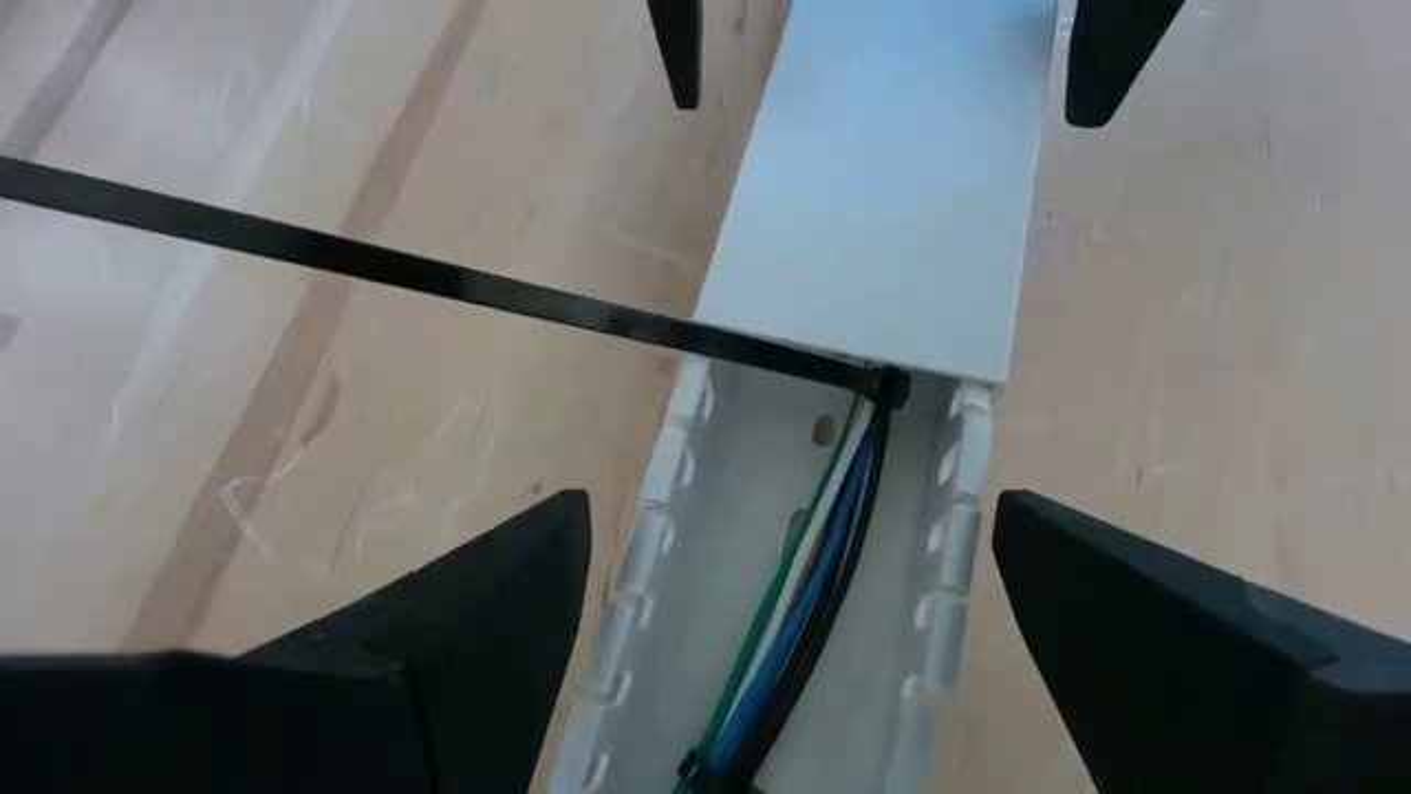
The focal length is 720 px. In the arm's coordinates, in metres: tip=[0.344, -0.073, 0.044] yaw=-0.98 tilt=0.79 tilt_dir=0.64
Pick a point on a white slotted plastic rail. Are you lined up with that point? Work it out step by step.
White slotted plastic rail: pixel (761, 596)
Going straight down, the gripper lands at: (771, 591)
Offset right in the image ≈ -0.002 m
Offset up in the image ≈ 0.000 m
Image right, in the arm's axes = (cos(yaw), sin(yaw)) = (cos(-0.98), sin(-0.98)) = (0.557, -0.830)
Image up, in the arm's axes = (-sin(yaw), cos(yaw)) = (0.830, 0.557)
Move = offset right × image right + offset up × image up = -0.002 × (0.557, -0.830) + 0.000 × (0.830, 0.557) = (-0.001, 0.002) m
Goal = tip + move = (0.344, -0.073) + (-0.001, 0.002) = (0.343, -0.071) m
Distance to move = √((-0.001)² + 0.002²) = 0.002 m
Lined up (within 0.02 m)? 0.002 < 0.02, so yes
